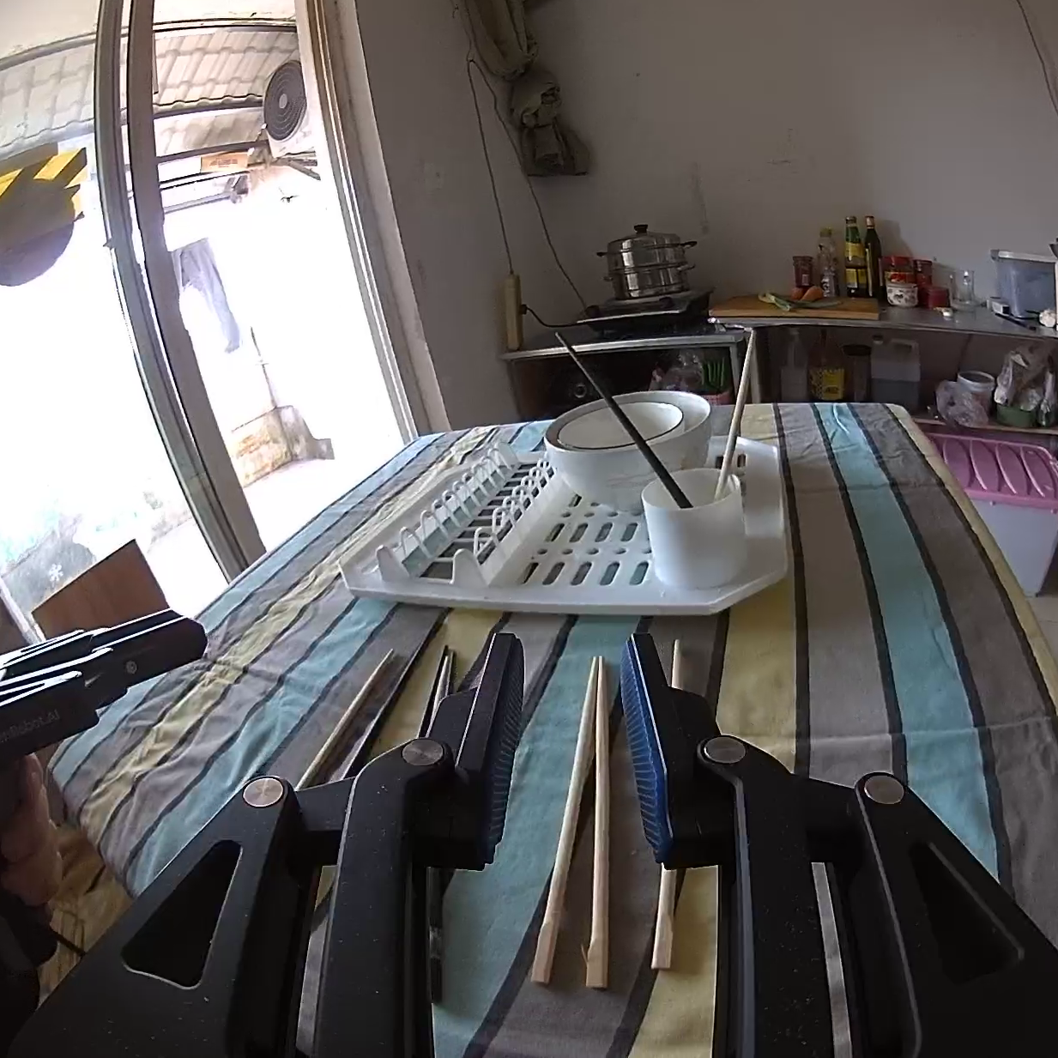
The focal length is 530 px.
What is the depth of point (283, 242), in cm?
245.7
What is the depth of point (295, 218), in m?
2.346
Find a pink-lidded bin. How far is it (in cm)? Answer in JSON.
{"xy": [1017, 486], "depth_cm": 97.8}
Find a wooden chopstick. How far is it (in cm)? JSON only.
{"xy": [550, 935], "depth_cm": 16.8}
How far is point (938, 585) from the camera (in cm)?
30.0
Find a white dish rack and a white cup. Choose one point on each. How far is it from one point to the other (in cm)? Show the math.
White dish rack: at (530, 567), depth ≈ 42.9 cm
White cup: at (698, 544), depth ≈ 32.9 cm
Offset across the image ≈ 11.5 cm
Depth offset = 42.9 - 32.9 = 10.0 cm
Straight-line distance = √(offset across the image² + depth offset²) = √(11.5² + 10.0²) = 15.2 cm
